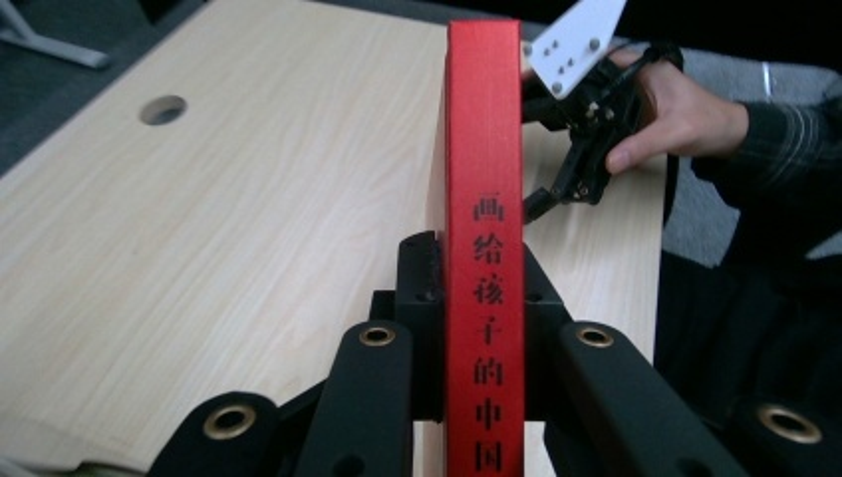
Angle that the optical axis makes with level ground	57 deg
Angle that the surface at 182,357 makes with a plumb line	90 deg
